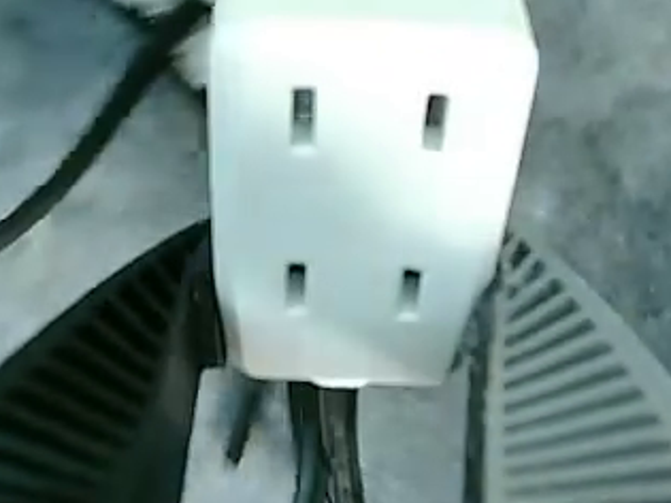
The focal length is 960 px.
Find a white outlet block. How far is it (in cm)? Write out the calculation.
Location: (373, 62)
Edge pixels: (212, 155), (517, 170)
Size in pixels = √((517 − 212)² + (170 − 155)²) = 305 px
Actual size ≈ 3.4 cm
Depth = focal length × actual size ÷ size in pixels = 960 × 3.4 ÷ 305 = 10.7 cm
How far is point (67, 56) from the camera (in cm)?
16.9
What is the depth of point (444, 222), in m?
0.11
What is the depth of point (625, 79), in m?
0.16
